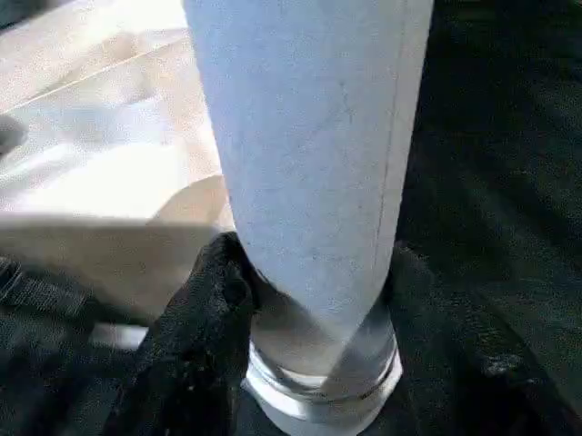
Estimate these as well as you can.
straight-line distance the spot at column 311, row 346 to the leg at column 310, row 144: 6.0 cm
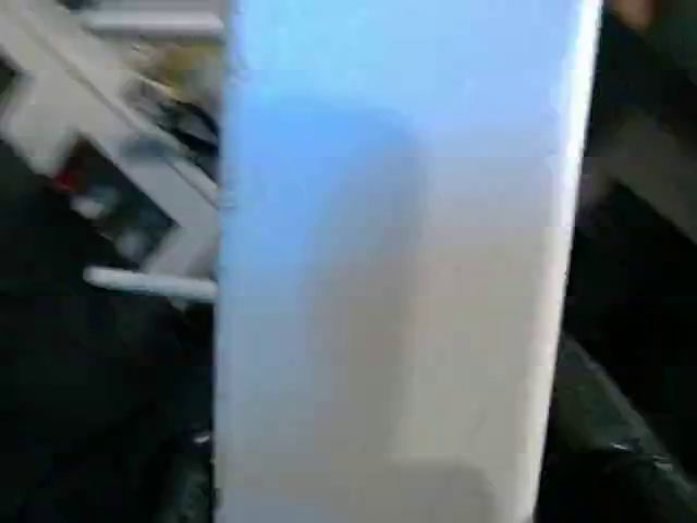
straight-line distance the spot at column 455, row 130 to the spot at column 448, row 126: 0.1 cm
